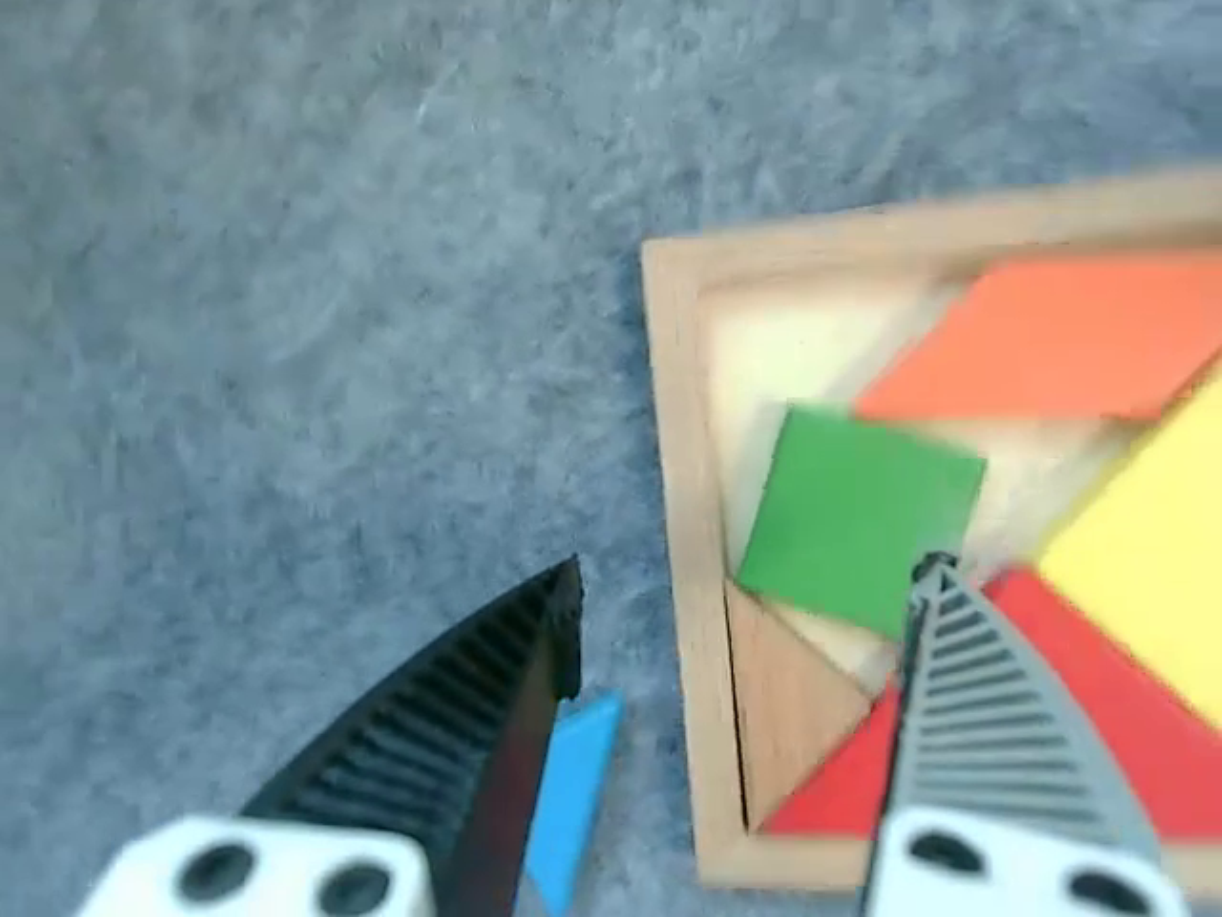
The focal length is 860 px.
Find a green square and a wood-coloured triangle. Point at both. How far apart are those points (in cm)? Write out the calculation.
Green square: pixel (863, 497), depth ≈ 15.4 cm
Wood-coloured triangle: pixel (799, 707), depth ≈ 16.0 cm
Difference across the image ≈ 4.1 cm
Depth difference = 16.0 - 15.4 = 0.6 cm
Total distance = √(difference across the image² + depth difference²) = √(4.1² + 0.6²) = 4.1 cm
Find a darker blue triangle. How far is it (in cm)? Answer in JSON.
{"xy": [583, 736], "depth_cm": 16.8}
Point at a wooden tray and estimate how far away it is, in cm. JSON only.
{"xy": [766, 314], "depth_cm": 16.2}
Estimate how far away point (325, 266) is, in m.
0.181
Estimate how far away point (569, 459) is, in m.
0.174
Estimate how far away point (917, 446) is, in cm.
15.2
